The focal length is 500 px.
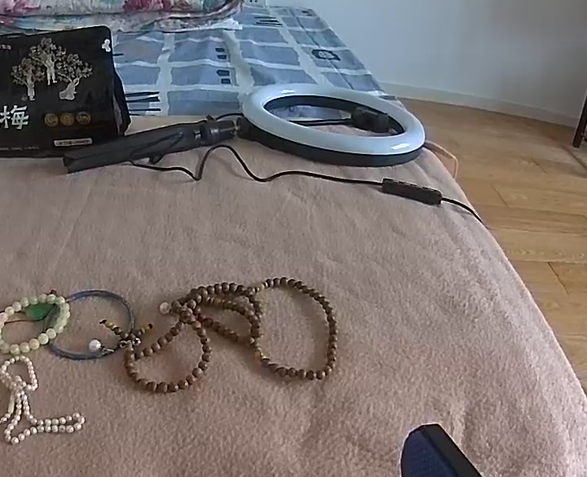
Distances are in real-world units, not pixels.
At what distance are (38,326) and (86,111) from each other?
0.935 feet

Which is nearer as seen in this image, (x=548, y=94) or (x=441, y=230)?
(x=441, y=230)

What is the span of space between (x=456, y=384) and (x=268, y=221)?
0.23 meters

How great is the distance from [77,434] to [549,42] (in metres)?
2.13

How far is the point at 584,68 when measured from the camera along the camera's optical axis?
182.8 cm

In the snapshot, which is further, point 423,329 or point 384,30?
point 384,30

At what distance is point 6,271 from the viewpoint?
379mm

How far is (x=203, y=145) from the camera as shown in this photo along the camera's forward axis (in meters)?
0.60

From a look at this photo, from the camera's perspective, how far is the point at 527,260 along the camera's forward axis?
110.9cm

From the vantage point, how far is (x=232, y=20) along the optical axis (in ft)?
4.10

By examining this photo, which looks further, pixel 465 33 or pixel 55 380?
pixel 465 33

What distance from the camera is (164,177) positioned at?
53.4 cm

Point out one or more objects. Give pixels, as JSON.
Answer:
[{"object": "blue bangle", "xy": [93, 334]}, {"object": "cream bead bracelet", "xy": [31, 321]}, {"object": "pearl strand", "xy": [18, 403]}]

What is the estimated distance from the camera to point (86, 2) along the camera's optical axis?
1055mm

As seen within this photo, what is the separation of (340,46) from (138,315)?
997mm

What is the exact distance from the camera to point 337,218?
504mm

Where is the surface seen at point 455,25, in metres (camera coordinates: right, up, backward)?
(0.637, 0.793, -1.707)

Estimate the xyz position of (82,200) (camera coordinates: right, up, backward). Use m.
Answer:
(-0.214, 0.041, -0.480)
